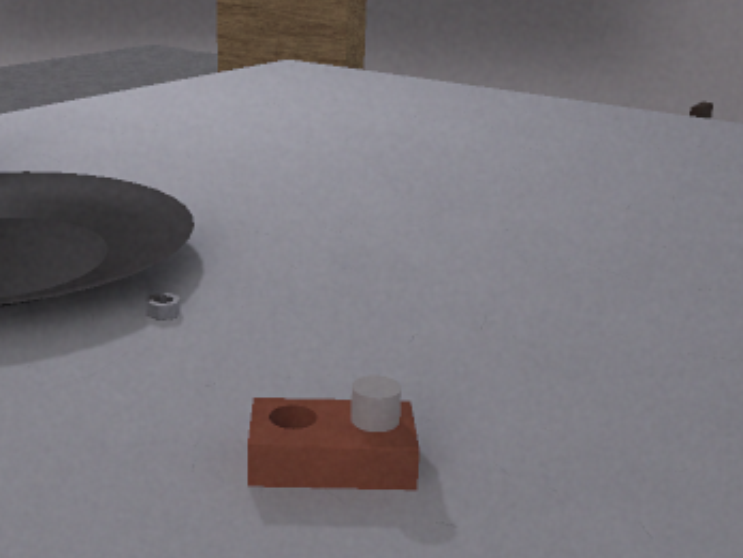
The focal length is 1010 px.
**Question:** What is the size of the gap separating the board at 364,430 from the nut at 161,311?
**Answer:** 0.126 meters.

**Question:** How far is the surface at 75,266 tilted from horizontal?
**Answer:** 3 degrees.

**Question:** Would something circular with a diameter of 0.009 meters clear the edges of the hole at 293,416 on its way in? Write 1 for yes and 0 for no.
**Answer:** 1

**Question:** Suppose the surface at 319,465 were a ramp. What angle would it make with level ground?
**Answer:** 90 degrees.

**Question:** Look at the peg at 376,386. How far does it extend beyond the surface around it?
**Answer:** 0.015 meters.

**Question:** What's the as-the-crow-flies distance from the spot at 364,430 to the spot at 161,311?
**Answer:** 0.171 meters.

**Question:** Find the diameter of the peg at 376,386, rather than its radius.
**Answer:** 0.019 meters.

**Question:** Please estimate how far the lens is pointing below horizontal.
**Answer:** 21 degrees.

